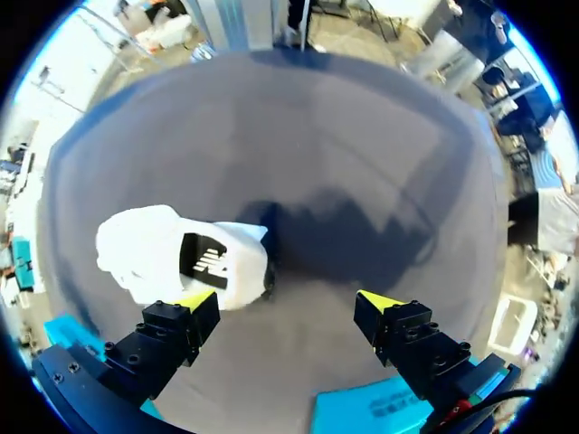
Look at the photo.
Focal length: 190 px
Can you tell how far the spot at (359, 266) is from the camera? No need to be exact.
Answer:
Approximately 10 inches
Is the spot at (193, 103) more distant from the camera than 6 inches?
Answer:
Yes
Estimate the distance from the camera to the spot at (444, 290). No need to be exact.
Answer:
Approximately 10 inches
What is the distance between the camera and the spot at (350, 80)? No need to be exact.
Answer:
Approximately 10 inches
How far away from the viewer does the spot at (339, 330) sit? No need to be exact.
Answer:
Approximately 10 inches
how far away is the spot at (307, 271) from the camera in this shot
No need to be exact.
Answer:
Approximately 10 inches
